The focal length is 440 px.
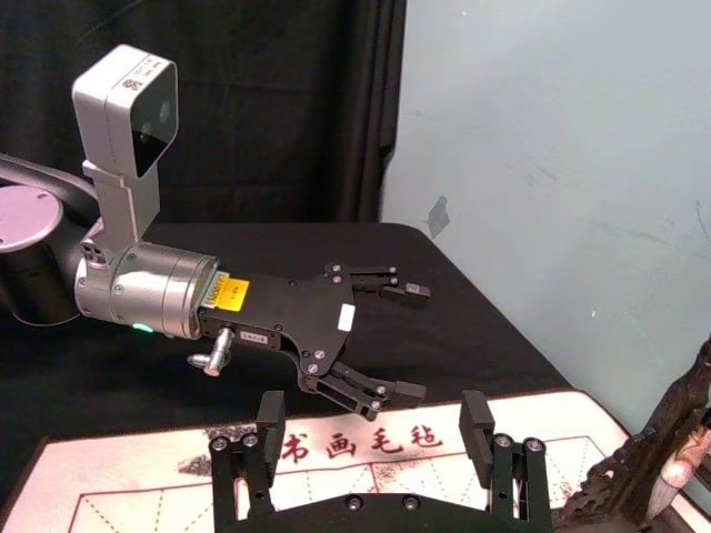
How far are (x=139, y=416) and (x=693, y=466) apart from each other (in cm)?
37.4

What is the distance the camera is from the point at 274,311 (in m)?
0.278

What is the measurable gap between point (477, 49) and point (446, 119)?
0.377 ft

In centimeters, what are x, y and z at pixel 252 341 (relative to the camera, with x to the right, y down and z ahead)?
(-6.4, 4.8, 28.0)

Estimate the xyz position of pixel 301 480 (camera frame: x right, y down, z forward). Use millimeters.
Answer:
(-38, 157, 319)

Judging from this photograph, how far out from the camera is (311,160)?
92.3 centimetres

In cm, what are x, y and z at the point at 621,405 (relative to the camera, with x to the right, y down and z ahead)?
(24.6, 12.7, 39.6)

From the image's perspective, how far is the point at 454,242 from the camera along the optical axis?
672 millimetres

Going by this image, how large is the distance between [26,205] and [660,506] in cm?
41.4

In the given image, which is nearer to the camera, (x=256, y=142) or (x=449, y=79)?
(x=449, y=79)

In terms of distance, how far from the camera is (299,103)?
85.9 centimetres

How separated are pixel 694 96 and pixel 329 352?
0.332 metres

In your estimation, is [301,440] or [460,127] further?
[460,127]

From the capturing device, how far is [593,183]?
0.418 metres

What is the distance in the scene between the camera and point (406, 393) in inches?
10.00

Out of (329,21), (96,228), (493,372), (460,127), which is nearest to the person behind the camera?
(96,228)

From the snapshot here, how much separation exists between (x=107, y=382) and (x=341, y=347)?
0.247 m

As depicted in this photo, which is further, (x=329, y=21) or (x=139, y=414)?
(x=329, y=21)

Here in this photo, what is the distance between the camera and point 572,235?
0.446 m

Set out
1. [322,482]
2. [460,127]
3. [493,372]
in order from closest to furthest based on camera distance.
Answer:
[322,482], [493,372], [460,127]

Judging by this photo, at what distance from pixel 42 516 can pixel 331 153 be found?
30.61 inches

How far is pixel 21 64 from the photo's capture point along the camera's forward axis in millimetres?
663

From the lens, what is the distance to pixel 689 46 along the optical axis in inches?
12.95
